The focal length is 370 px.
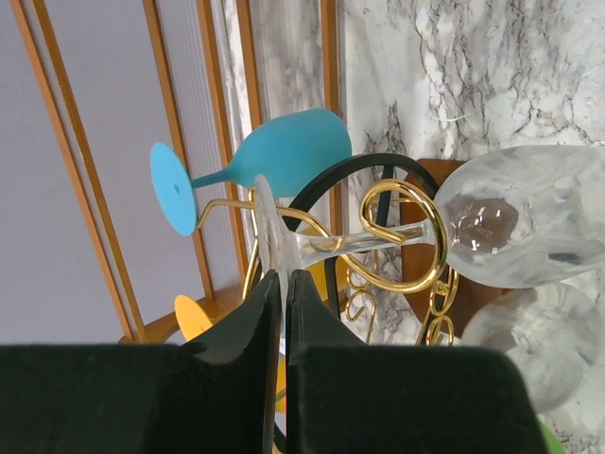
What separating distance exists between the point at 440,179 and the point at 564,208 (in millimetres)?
241

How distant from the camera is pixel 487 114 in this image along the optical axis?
0.35 meters

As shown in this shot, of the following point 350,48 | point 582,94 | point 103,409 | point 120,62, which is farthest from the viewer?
point 120,62

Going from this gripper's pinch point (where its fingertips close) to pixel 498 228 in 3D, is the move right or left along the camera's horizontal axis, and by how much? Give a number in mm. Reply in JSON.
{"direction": "right", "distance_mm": 93}

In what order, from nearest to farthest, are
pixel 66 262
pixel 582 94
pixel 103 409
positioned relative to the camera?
1. pixel 103 409
2. pixel 582 94
3. pixel 66 262

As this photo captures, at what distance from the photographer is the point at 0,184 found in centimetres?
49.2

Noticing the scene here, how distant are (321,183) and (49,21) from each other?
1.157 feet

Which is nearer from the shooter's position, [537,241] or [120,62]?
[537,241]

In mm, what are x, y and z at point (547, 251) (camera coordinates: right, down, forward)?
(109, 9, 165)

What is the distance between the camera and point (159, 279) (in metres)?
0.60

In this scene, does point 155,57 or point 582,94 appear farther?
point 155,57

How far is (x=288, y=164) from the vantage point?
1.065 feet

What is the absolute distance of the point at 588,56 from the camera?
0.922 ft

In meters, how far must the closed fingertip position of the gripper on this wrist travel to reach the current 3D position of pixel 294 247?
0.02

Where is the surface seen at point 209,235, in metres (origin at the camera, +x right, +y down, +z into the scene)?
(-0.150, 0.005, 0.577)

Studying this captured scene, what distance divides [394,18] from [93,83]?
14.71 inches

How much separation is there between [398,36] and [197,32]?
0.22m

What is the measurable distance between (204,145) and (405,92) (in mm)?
249

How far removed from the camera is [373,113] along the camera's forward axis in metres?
0.44

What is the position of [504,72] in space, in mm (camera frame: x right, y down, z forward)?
(176, -142, 326)

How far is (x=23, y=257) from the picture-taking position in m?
0.53

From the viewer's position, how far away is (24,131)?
49.4 centimetres

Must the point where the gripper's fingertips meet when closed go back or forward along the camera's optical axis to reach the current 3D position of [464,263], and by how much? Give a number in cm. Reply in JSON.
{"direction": "forward", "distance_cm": 2.8}

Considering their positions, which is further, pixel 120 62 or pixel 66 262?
pixel 66 262

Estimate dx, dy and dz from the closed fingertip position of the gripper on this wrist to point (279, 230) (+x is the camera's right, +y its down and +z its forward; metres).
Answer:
(-0.004, -0.019, 0.012)

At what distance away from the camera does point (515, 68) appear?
31.9cm

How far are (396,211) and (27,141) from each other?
1.654ft
